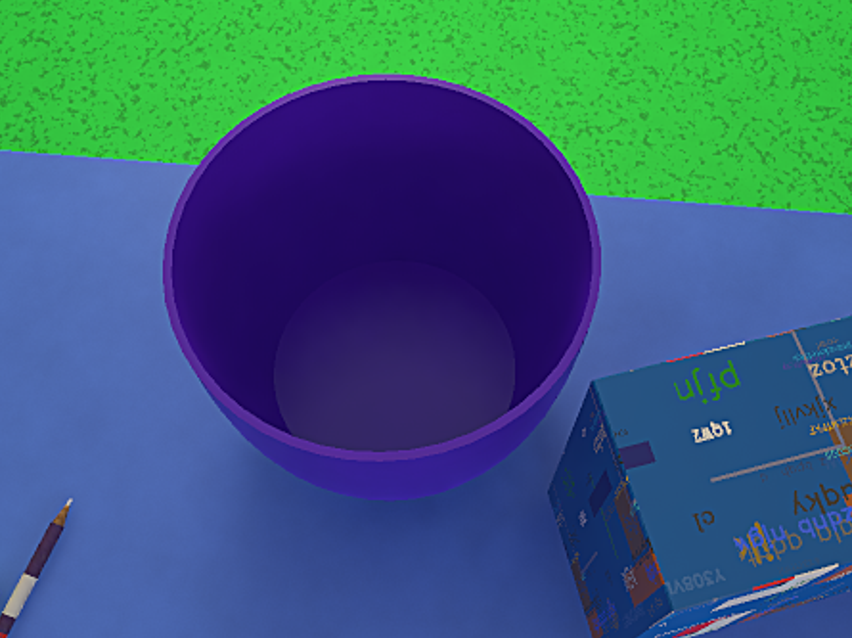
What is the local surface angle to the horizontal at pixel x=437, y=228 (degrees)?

73

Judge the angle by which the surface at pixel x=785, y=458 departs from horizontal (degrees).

0

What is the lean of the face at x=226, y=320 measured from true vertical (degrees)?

11

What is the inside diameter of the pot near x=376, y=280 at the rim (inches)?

7.9

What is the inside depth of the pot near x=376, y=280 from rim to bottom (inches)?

6.0

